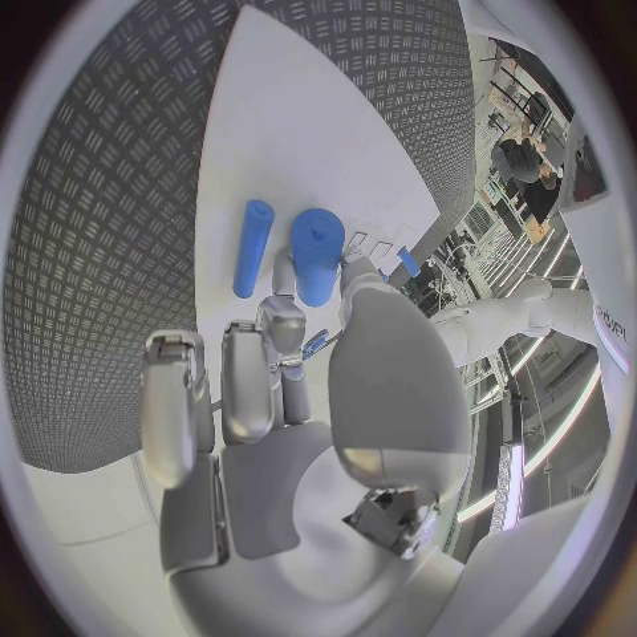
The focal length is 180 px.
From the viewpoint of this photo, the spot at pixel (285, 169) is 0.079 meters away.
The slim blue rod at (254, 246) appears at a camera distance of 0.083 meters.
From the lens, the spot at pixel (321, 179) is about 0.096 meters away.
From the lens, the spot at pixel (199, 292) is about 0.102 meters away.
